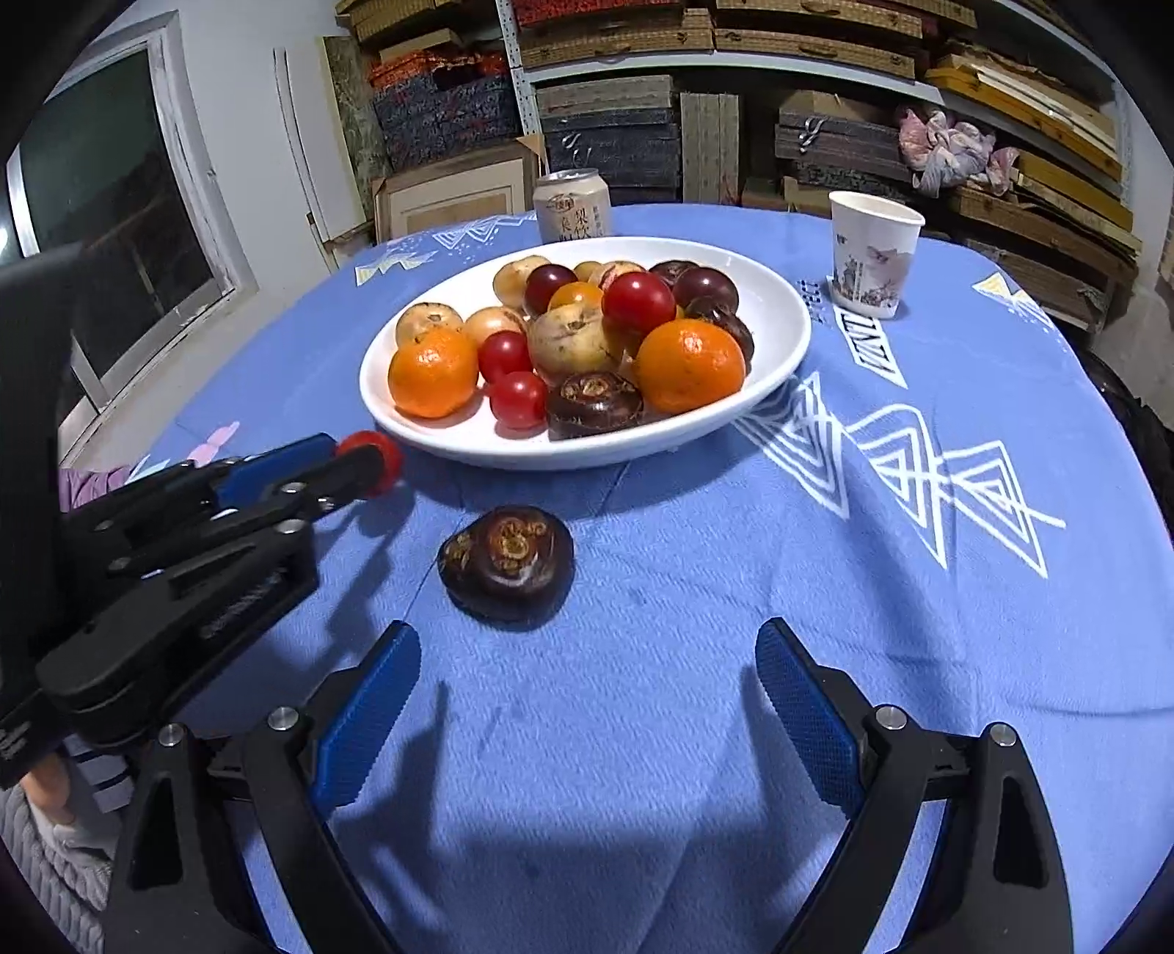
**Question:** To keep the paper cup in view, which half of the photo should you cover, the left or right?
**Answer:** left

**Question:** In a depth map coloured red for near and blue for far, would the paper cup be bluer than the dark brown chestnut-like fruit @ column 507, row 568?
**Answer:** yes

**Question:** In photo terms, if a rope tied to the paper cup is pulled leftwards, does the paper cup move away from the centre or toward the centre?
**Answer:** toward the centre

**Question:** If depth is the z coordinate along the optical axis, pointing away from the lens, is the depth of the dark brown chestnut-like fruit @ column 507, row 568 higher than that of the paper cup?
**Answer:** no

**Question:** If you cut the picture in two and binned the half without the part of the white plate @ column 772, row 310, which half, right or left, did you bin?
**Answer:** left

